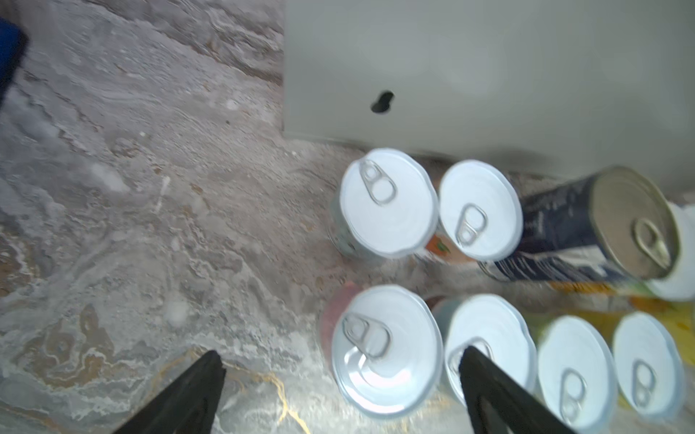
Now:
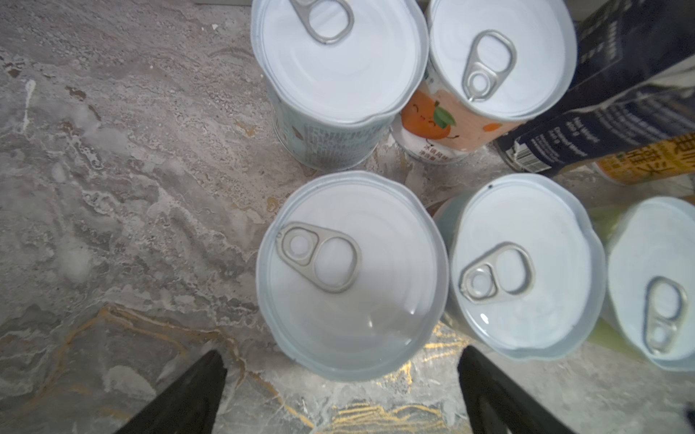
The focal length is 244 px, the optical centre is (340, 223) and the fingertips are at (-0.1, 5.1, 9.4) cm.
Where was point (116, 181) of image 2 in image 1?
[214, 254]
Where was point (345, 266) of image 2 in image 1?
[382, 344]
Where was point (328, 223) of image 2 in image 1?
[375, 319]
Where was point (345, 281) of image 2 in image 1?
[381, 353]
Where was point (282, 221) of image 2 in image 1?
[347, 311]
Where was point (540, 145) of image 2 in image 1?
[503, 265]
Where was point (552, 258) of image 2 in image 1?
[505, 351]
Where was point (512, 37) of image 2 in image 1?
[486, 209]
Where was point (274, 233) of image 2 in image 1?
[342, 318]
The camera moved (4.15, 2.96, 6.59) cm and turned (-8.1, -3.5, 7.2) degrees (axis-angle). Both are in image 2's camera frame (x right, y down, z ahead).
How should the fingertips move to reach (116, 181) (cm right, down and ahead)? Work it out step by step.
In image 1: (214, 254)
Lens distortion: small
Without the rotation = (214, 254) rotated by (8.1, 3.5, -7.2) degrees = (236, 233)
Parallax in x = 236 - 116 = 120 px
Pixels from centre = 236 - 340 = -104 px
Depth = (focal length * move right - pixels from centre * move ahead) / parallax = (244 * 4.15 - (-104) * 6.59) / 120 = (1012.6 - (-685.36)) / 120 = 1697.96 / 120 = 14.1 cm
Right of the camera ≈ -13.0 cm
Down from the camera ≈ -2.3 cm
From the fingertips = (right, down, depth) - fingertips = (-13.0, -2.3, 14.1) - (-0.1, 5.1, 9.4) = (-12.9, -7.4, 4.7) cm
Between the fingers? no
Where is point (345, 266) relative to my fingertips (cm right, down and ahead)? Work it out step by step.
In image 1: (382, 344)
Lens distortion: small
Without the rotation = (382, 344) rotated by (8.1, 3.5, -7.2) degrees = (407, 298)
Parallax in x = 407 - 345 = 62 px
Pixels from centre = 407 - 340 = 67 px
Depth = (focal length * move right - pixels from centre * move ahead) / parallax = (244 * 4.15 - 67 * 6.59) / 62 = (1012.6 - 441.53) / 62 = 571.07 / 62 = 9.2 cm
Right of the camera = (x - centre x) * depth / focal length = (345 - 340) * 9.2 / 244 = 0.2 cm
Down from the camera = (y - centre y) * depth / focal length = (266 - 223) * 9.2 / 244 = 1.6 cm
From the fingertips = (right, down, depth) - fingertips = (0.2, 1.6, 9.2) - (-0.1, 5.1, 9.4) = (0.3, -3.5, -0.2) cm
Between the fingers? no
